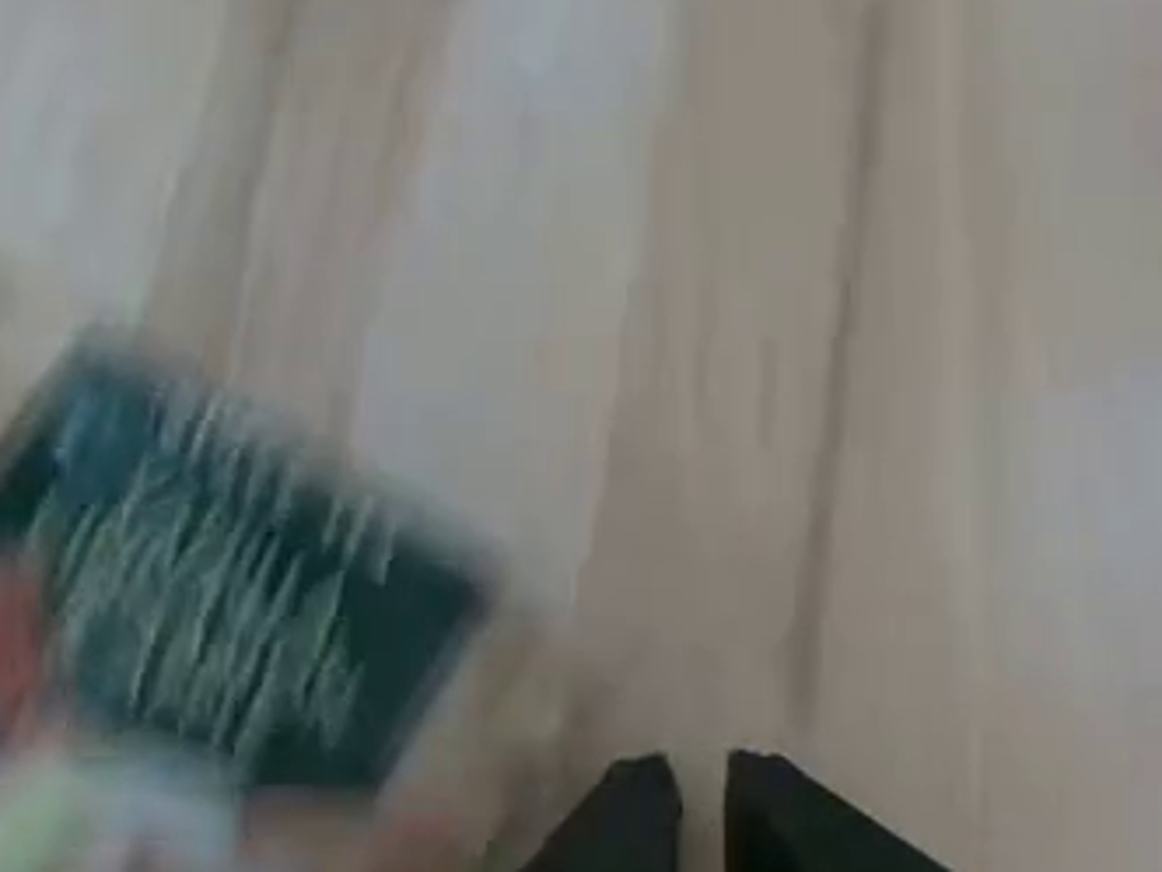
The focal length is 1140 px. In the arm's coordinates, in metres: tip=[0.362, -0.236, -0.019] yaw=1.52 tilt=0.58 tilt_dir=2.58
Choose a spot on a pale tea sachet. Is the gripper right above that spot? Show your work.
Pale tea sachet: at (120, 733)
Going straight down, the gripper lands at: (685, 785)
Gap right in the image ~ -0.051 m
Gap up in the image ~ 0.004 m
Image right, in the arm's axes = (cos(yaw), sin(yaw)) = (cos(1.52), sin(1.52)) = (0.051, 0.999)
Image up, in the arm's axes = (-sin(yaw), cos(yaw)) = (-0.999, 0.051)
Move = gap right * image right + gap up * image up = -0.051 * (0.051, 0.999) + 0.004 * (-0.999, 0.051) = (-0.007, -0.051) m
Goal = tip + move = (0.362, -0.236) + (-0.007, -0.051) = (0.355, -0.287) m
Distance to move = sqrt((-0.007)**2 + (-0.051)**2) = 0.051 m
Lined up (within 0.02 m)? 0.051 >= 0.02, so no
